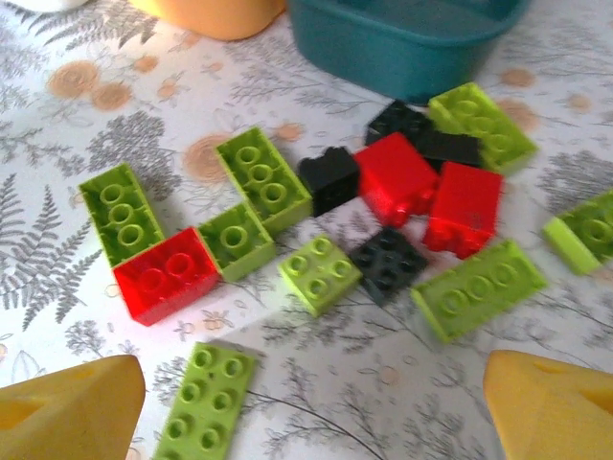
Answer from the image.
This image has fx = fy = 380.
> Hey, are your fingertips off to the right of the lime green oblong brick at [496, 278]? Yes or no?
No.
> which way to slide the red lego at [398, 181] so it lines up with the gripper, left or right in the photo?
left
> To get to the red lego at [398, 181], what vertical direction in the photo does the lime green oblong brick at [496, 278] need to move in?
up
